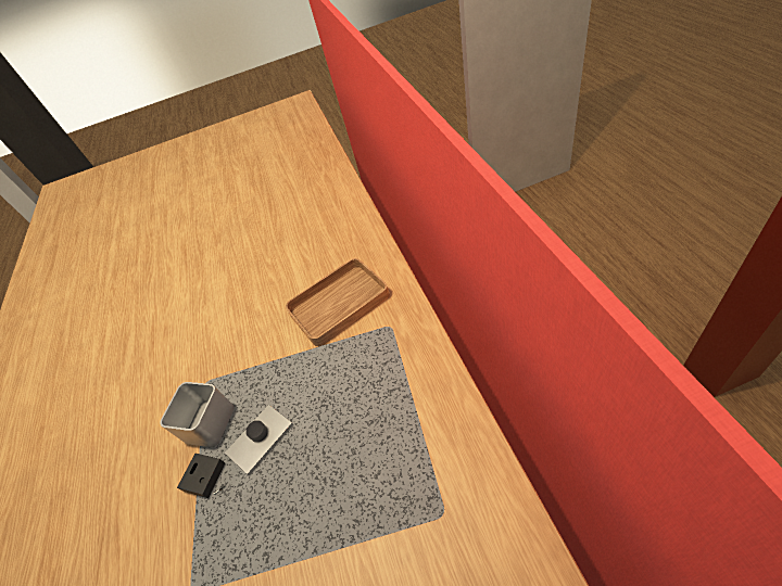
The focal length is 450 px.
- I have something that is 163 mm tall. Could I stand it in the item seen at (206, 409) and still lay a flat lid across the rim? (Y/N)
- N.
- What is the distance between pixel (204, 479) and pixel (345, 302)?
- Approximately 447 mm.
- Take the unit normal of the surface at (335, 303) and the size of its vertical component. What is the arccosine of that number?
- Approximately 0°.
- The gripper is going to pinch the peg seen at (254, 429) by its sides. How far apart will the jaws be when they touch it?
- Approximately 35 mm.
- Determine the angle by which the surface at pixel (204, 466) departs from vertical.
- Approximately 90°.
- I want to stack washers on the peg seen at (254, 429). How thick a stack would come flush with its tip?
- Approximately 20 mm.
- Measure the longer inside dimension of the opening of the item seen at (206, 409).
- Approximately 86 mm.
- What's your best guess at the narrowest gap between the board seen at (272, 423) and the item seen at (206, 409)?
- Approximately 32 mm.
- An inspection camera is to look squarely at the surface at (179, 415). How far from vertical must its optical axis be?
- Approximately 90°.
